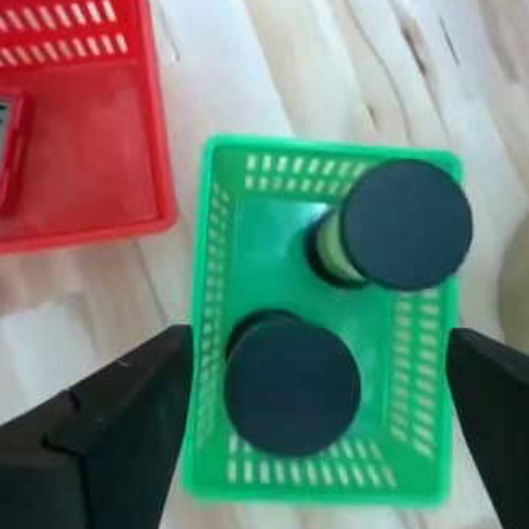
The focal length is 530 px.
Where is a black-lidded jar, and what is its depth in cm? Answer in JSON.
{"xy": [391, 240], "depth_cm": 18.3}
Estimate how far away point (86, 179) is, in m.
0.273
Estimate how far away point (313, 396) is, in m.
0.175
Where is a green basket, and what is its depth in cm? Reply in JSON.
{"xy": [276, 180], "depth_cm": 25.6}
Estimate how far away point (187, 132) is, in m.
0.280
